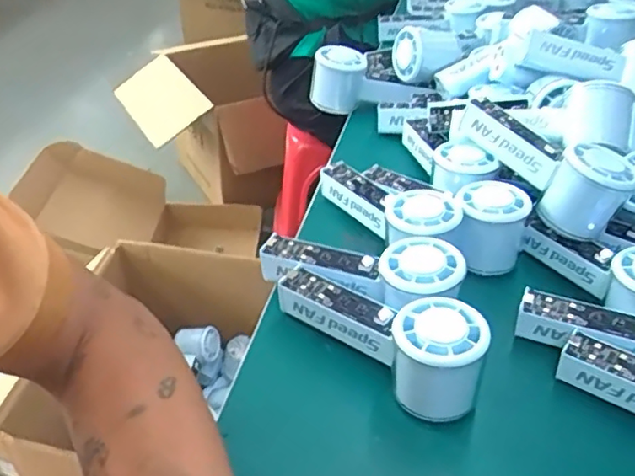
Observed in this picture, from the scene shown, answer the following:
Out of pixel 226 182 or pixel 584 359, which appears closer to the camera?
pixel 584 359

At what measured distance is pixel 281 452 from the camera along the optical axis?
14.19 inches

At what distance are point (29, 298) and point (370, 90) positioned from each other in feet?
1.576

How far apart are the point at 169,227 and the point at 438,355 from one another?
4.777ft

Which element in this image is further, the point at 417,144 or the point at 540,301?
the point at 417,144

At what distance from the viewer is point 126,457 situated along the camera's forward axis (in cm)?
30.2

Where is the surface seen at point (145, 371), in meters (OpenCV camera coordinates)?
(-0.097, 0.075, 0.338)

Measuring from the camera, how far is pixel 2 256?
0.300m

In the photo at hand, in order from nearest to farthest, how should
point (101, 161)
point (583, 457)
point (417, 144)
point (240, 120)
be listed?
point (583, 457) < point (417, 144) < point (240, 120) < point (101, 161)

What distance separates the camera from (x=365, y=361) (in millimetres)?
407

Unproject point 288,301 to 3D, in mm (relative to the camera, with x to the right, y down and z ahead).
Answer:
(-20, 45, 428)

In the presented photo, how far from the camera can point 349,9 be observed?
106.7cm

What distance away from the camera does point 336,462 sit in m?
0.356

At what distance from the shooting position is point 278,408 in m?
0.389

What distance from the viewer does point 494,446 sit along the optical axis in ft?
1.208

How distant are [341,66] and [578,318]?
1.268ft

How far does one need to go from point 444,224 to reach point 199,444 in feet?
0.762

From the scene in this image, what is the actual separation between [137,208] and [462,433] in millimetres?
1392

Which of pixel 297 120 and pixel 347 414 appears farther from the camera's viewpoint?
pixel 297 120

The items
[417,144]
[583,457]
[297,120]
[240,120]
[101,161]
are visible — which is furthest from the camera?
[101,161]

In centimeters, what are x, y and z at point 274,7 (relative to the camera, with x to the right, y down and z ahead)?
(-8.4, -45.6, 119.6)

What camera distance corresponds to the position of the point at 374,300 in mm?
410

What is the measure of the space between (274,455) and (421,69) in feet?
1.502
